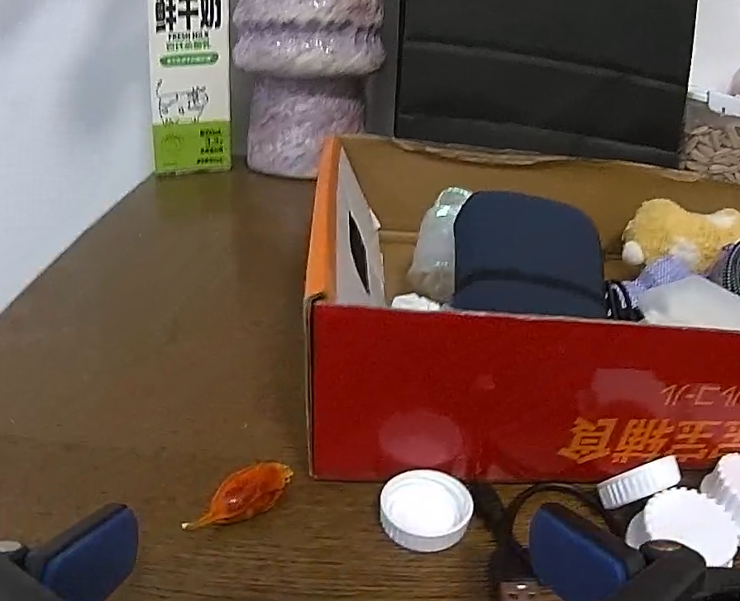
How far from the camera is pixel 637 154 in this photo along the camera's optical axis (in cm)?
50.7

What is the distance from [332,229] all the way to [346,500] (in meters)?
0.10

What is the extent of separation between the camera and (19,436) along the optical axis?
0.715 feet

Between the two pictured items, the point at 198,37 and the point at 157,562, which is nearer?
the point at 157,562

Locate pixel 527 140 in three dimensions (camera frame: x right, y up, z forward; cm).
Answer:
(13.6, 13.9, 51.0)

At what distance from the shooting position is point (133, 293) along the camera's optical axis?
33.1 cm

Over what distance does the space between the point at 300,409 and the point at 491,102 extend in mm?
356

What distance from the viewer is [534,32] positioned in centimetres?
47.3

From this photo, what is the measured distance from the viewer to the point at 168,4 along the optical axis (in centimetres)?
47.5

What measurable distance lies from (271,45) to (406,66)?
112 mm

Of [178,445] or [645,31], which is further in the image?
[645,31]

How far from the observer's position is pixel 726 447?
0.20 metres

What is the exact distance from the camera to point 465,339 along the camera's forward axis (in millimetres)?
179

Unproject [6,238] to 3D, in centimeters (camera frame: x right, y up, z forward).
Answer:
(-46.0, 8.8, 68.8)

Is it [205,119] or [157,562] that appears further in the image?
[205,119]

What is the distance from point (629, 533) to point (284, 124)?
1.432 ft

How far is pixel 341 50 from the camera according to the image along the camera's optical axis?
1.563 feet

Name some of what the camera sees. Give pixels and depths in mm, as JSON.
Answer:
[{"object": "bench", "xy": [142, 331], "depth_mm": 295}, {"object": "red box", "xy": [629, 399], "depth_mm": 190}]
